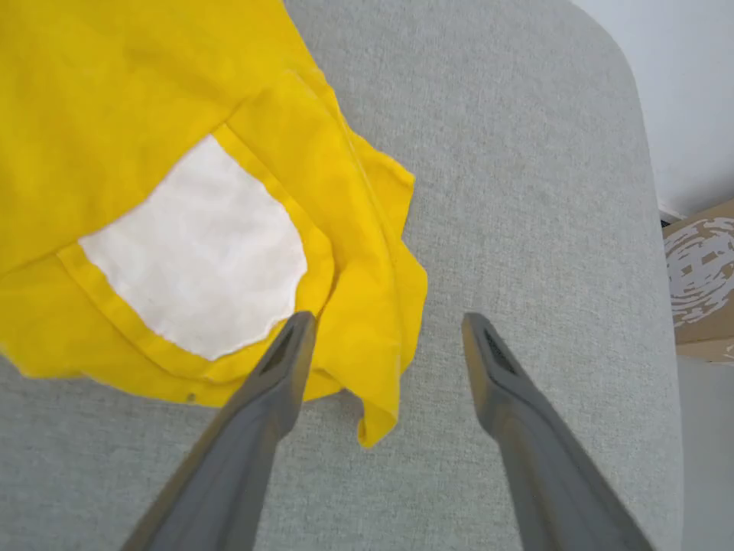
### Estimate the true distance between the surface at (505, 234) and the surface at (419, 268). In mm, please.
About 61 millimetres.

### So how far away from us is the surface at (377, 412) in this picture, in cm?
Looks like 14.0 centimetres.

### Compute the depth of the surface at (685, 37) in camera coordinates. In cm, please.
Estimated at 44.0 centimetres.

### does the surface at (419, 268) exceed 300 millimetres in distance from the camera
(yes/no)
no

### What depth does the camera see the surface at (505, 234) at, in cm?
19.6 centimetres from the camera.

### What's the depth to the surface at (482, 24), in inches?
Roughly 9.7 inches.

